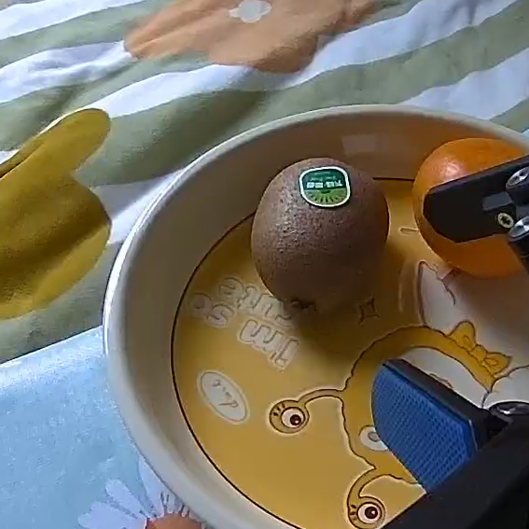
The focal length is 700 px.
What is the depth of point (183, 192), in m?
0.268
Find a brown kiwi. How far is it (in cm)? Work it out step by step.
Location: (320, 240)
Opposite edges: (253, 220), (383, 248)
Apparent span = sqrt((383 - 253)**2 + (248 - 220)**2) = 133 px
Physical span ~ 4.8 cm
Distance = focal length * physical span / apparent span = 700 * 4.8 / 133 = 25.3 cm
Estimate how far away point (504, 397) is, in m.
0.213
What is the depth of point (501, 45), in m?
0.655
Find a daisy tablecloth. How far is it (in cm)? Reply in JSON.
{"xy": [31, 454], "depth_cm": 23.3}
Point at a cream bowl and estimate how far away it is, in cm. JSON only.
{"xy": [152, 258], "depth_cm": 25.4}
